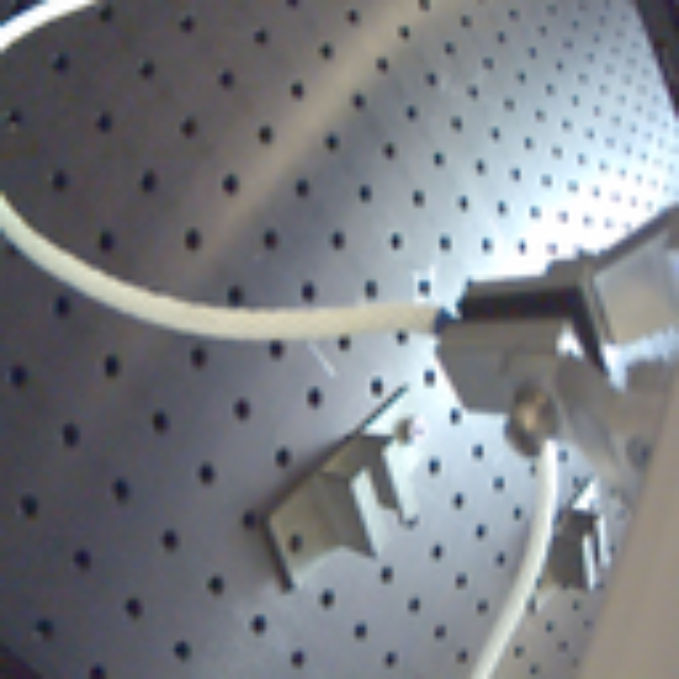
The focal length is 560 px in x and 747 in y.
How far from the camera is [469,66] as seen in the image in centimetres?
30.7

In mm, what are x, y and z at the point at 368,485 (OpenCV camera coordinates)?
(10, 43, 221)

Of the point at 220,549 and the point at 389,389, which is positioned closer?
the point at 220,549

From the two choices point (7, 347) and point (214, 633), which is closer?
point (7, 347)

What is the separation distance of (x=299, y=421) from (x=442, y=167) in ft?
0.432

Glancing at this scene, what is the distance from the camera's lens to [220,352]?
0.705 feet

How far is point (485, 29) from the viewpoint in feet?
1.043

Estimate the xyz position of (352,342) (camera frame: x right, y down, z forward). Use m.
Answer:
(0.004, -0.001, 0.252)

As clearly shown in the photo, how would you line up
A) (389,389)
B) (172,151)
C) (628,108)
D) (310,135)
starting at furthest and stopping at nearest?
1. (628,108)
2. (389,389)
3. (310,135)
4. (172,151)

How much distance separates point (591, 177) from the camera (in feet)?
1.264

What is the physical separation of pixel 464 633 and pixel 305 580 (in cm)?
11.5

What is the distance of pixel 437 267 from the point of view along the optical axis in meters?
0.285

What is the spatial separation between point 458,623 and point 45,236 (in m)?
0.250

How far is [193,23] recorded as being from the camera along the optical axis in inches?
8.32

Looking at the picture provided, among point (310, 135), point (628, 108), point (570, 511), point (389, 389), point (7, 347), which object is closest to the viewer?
point (7, 347)

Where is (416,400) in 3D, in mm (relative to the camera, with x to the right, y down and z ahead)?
(35, 21, 273)

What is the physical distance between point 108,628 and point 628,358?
1.286 ft

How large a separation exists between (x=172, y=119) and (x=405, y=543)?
18.3cm

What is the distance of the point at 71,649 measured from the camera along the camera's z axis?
176mm

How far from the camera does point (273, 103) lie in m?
0.231

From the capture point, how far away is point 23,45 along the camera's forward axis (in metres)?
0.171

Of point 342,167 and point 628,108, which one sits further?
point 628,108

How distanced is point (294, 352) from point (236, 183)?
0.193 ft
